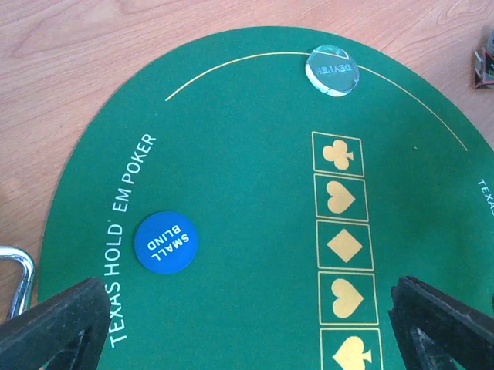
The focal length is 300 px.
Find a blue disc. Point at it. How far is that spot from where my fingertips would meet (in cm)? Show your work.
Where the fingertips would meet: pixel (248, 296), depth ≈ 9.5 cm
Blue disc: pixel (165, 242), depth ≈ 23.4 cm
Forward = object depth − fingertip depth = 23.4 − 9.5 = 13.9 cm
Right of the fingertips ≈ -6.3 cm
Down from the fingertips ≈ 0.9 cm
Distance = √(forward² + right² + down²) = √(13.9² + (-6.3)² + 0.9²) = 15.3 cm
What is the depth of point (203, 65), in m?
0.297
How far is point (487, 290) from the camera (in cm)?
29.5
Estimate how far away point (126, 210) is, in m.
0.238
